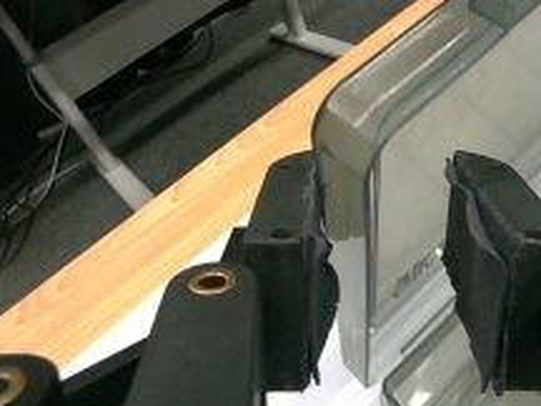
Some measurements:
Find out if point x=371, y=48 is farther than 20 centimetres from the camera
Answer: yes
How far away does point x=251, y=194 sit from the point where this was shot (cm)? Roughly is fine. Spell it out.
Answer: thirty-seven centimetres
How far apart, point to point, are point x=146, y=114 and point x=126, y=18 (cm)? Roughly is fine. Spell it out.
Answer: forty-one centimetres
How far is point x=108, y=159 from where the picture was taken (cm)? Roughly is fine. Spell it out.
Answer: one hundred sixty-seven centimetres
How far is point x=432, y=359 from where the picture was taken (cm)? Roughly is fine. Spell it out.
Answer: eighteen centimetres
